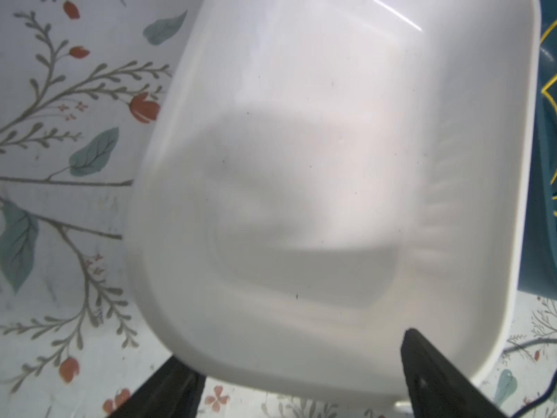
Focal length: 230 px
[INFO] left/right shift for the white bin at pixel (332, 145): 2.0 centimeters right
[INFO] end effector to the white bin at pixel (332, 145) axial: 9.6 centimeters
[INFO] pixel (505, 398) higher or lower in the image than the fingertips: lower
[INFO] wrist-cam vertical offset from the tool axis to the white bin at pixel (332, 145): 5.3 centimeters up
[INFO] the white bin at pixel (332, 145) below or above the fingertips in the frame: above
